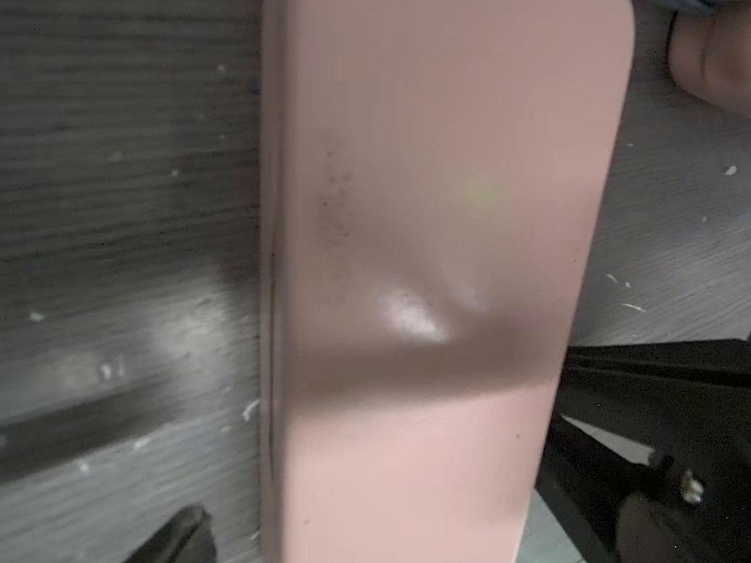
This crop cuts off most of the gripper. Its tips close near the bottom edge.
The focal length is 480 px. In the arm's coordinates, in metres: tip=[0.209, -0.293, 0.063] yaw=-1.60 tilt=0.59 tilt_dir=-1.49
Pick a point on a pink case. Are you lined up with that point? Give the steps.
Pink case: pixel (448, 40)
Spot straight below the gripper: (376, 486)
Offset right in the picture ≈ 0.016 m
Offset up in the picture ≈ 0.084 m
Picture right, in the arm's axes = (cos(yaw), sin(yaw)) = (cos(-1.60), sin(-1.60)) = (-0.029, -1.000)
Picture up, in the arm's axes = (-sin(yaw), cos(yaw)) = (1.000, -0.029)
Move = offset right × picture right + offset up × picture up = 0.016 × (-0.029, -1.000) + 0.084 × (1.000, -0.029) = (0.084, -0.018) m
Target = tip + move = (0.209, -0.293) + (0.084, -0.018) = (0.293, -0.311) m
Length of the move = √(0.084² + (-0.018)²) = 0.086 m
Lined up (within 0.02 m)? 0.086 ≥ 0.02, so no
